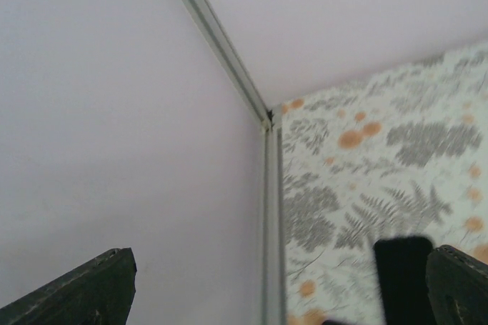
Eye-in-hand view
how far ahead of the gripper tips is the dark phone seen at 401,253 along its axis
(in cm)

22.1 cm.

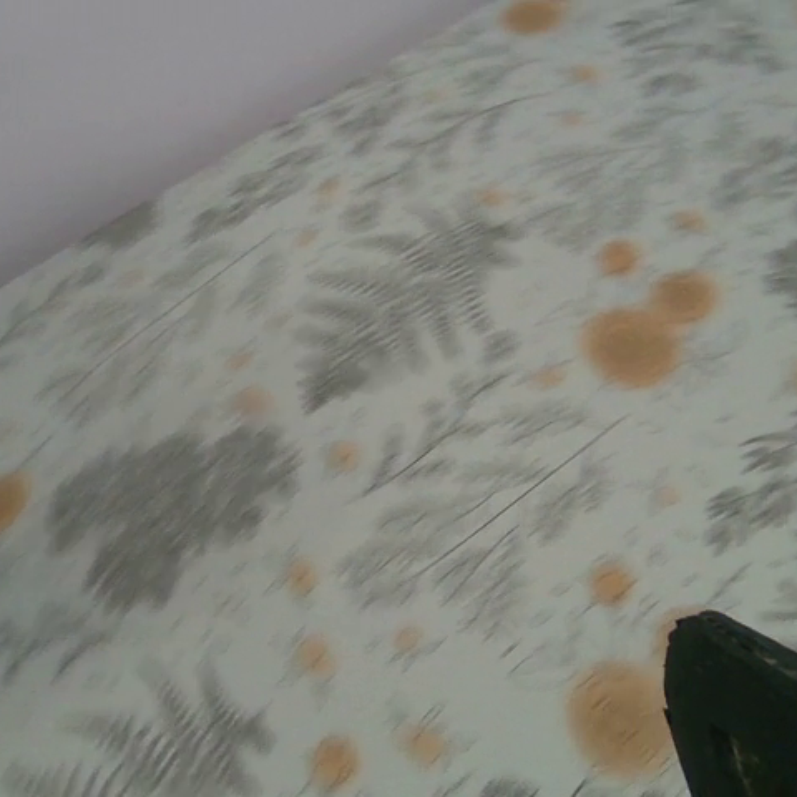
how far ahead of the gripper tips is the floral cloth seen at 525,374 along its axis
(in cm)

25.9 cm.

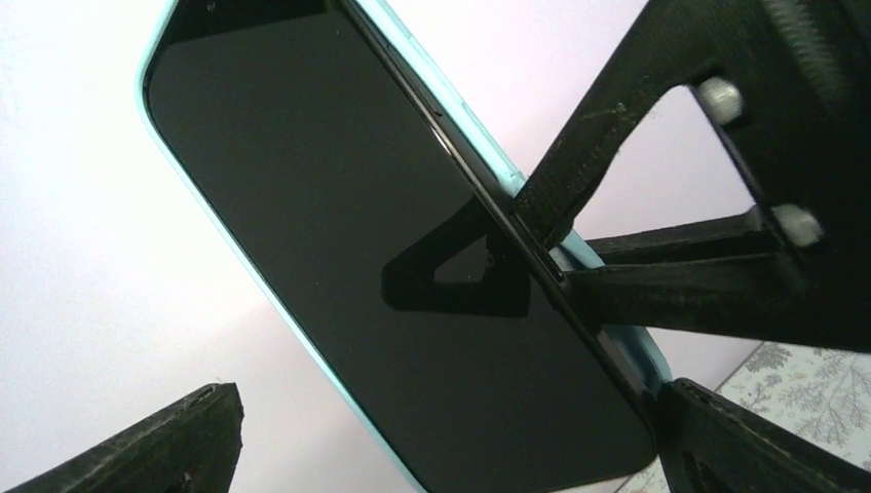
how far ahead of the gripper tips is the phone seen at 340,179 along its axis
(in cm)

2.6 cm.

